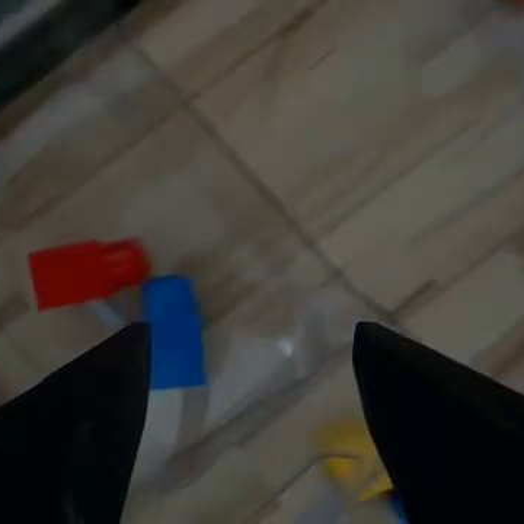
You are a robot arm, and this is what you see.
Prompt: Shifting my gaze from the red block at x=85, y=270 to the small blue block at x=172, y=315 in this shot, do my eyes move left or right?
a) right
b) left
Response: a

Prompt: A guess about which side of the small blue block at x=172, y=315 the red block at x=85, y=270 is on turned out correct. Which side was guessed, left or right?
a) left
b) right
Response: a

